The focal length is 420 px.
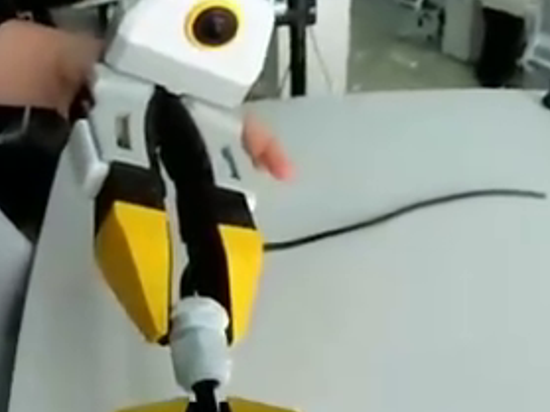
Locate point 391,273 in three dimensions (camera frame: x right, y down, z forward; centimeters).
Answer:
(10.2, 5.7, 35.1)

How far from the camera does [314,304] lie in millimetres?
319

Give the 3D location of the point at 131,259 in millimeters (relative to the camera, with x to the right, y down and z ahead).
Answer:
(-50, 19, 139)

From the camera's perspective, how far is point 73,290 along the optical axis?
31.4 cm

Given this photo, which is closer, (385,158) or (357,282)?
(357,282)

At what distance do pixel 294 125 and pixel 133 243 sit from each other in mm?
469

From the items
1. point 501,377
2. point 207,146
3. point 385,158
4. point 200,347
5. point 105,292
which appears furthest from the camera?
point 385,158

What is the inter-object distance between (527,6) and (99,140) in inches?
140.50

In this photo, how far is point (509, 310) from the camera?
313 millimetres

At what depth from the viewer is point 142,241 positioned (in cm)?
14.4

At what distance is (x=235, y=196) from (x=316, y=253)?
0.19 metres

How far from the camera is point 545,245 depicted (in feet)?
1.26

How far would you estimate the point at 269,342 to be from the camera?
288mm

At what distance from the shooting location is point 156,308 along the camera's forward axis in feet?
0.45

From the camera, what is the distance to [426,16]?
12.994 ft

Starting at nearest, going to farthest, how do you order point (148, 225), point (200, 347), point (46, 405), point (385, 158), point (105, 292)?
point (200, 347), point (148, 225), point (46, 405), point (105, 292), point (385, 158)

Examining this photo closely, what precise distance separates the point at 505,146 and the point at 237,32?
21.07 inches

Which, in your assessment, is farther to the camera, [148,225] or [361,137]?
[361,137]

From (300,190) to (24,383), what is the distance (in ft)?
1.07

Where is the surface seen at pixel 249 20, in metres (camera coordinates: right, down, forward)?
(-0.009, -0.088, 0.187)

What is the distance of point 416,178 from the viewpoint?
48.2 centimetres

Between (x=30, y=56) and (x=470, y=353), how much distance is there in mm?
386
